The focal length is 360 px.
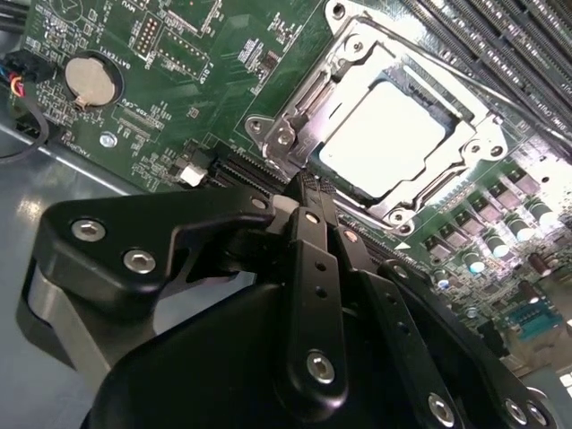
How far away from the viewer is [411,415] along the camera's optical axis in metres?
0.062

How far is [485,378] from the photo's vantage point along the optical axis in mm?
82

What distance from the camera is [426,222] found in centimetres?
18.4

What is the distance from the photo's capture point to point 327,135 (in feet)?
0.502

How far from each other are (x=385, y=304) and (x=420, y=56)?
100 mm

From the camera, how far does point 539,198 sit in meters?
0.174

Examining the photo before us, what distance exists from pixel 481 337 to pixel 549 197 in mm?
102

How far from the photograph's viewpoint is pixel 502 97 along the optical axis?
0.145m

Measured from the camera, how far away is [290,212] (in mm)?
126

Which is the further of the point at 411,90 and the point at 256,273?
the point at 411,90

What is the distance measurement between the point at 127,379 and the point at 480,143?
0.512 ft

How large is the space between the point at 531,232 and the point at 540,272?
0.028 m

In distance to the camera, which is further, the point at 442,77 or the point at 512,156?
the point at 512,156

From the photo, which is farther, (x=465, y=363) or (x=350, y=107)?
(x=350, y=107)

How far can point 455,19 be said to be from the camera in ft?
0.425

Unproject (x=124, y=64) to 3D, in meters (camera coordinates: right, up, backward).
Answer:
(-0.067, 0.062, -0.145)

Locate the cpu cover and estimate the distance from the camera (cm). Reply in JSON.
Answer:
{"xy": [295, 120], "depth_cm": 15.1}

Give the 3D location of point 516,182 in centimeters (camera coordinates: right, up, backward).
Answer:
(10.6, 1.5, -16.3)
